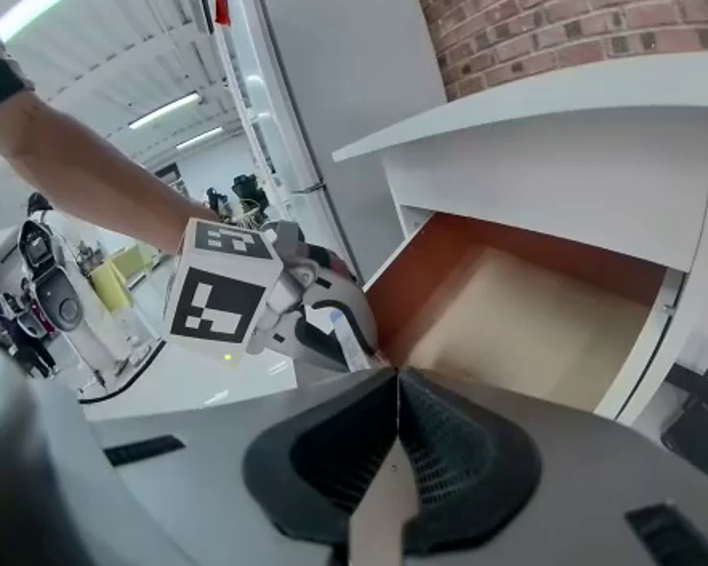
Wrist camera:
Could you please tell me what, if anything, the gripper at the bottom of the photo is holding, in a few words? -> Nothing that can be seen.
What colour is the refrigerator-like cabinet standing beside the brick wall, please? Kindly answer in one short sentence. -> It is grey.
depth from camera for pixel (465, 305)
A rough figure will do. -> Roughly 0.32 m.
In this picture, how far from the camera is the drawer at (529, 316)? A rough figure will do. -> Roughly 0.24 m.
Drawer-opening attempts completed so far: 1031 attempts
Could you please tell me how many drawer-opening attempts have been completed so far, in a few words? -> 1031 attempts
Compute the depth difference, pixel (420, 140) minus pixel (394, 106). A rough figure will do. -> Roughly -0.40 m.
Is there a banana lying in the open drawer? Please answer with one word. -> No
